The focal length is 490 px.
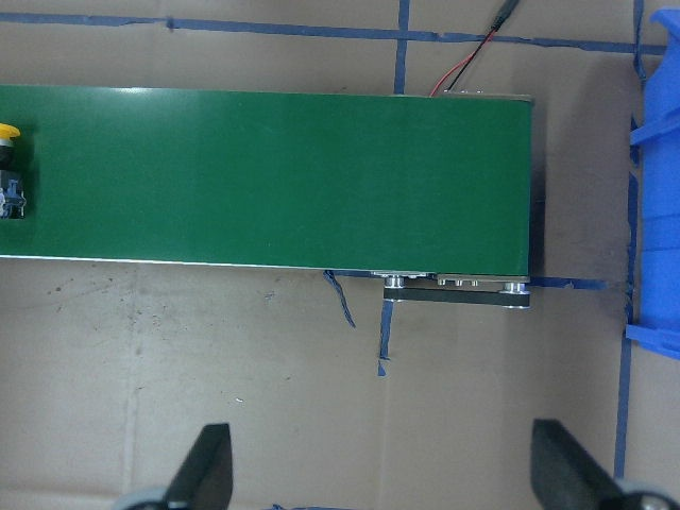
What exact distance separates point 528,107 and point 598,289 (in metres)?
0.197

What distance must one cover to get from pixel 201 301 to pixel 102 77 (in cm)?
24.7

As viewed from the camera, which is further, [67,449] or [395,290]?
[67,449]

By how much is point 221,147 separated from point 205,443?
331 mm

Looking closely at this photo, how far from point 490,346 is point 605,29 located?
1.110 ft

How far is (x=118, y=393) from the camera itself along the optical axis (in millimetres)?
490

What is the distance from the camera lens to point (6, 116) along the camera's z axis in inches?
16.79

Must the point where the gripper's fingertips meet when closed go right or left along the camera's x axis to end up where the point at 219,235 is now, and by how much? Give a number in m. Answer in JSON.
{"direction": "left", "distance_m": 0.117}

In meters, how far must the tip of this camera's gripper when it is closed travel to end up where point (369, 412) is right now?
0.342

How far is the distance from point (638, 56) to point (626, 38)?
0.85 inches

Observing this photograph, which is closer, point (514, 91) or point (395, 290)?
point (395, 290)

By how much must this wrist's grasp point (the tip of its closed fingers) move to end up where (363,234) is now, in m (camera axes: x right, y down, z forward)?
(0.007, -0.075, 0.260)

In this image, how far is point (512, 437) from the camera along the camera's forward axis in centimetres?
48.5

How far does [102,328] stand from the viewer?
1.614ft

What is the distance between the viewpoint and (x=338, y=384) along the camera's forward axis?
48.9 centimetres

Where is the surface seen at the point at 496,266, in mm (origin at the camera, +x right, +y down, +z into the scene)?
(130, 9, 417)

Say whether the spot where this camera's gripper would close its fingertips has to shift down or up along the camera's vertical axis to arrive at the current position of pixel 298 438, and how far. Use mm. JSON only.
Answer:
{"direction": "down", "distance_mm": 123}

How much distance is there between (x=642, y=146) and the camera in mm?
484

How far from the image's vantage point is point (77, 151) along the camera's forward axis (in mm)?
425

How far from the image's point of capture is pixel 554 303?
1.601ft

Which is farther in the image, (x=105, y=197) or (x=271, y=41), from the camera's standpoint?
(x=271, y=41)

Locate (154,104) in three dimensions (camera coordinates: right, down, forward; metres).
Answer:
(-0.161, -0.130, 0.425)

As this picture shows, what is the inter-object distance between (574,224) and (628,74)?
16.0 cm

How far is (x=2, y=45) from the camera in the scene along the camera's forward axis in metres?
0.499

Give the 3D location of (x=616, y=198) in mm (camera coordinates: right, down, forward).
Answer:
(272, -57, 489)
